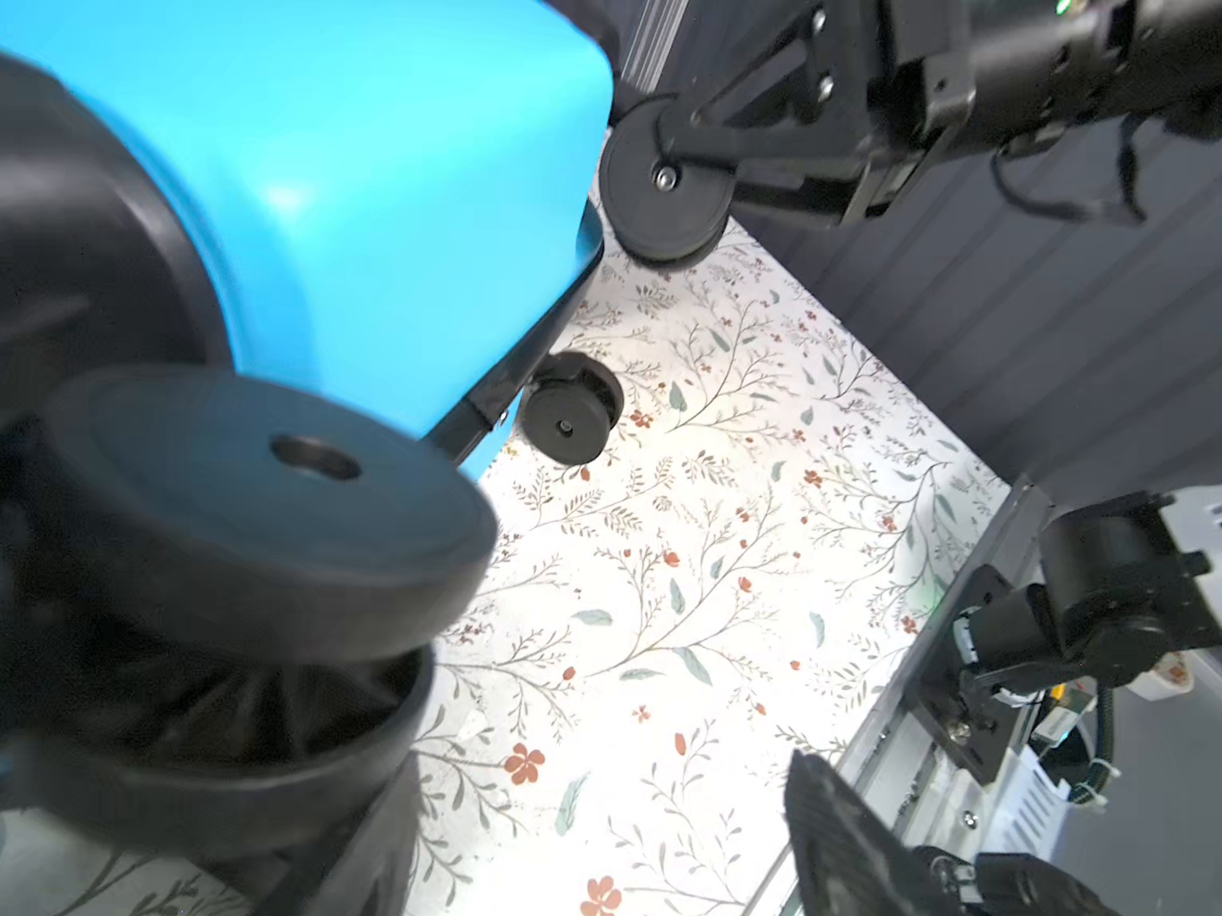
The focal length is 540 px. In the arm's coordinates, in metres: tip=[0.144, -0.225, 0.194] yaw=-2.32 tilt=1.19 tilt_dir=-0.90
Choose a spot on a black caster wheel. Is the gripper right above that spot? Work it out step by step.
Black caster wheel: pixel (667, 201)
Going straight down, the gripper lands at: (440, 887)
Offset right in the picture ≈ 0.027 m
Offset up in the picture ≈ 0.205 m
Picture right, in the arm's axes = (cos(yaw), sin(yaw)) = (cos(-2.32), sin(-2.32)) = (-0.681, -0.732)
Picture up, in the arm's axes = (-sin(yaw), cos(yaw)) = (0.732, -0.681)
Move = offset right · picture right + offset up · picture up = 0.027 · (-0.681, -0.732) + 0.205 · (0.732, -0.681) = (0.132, -0.159) m
New position = tip + move = (0.144, -0.225) + (0.132, -0.159) = (0.276, -0.384) m
Distance to move = √(0.132² + (-0.159)²) = 0.207 m
Lined up (within 0.02 m)? 0.207 ≥ 0.02, so no
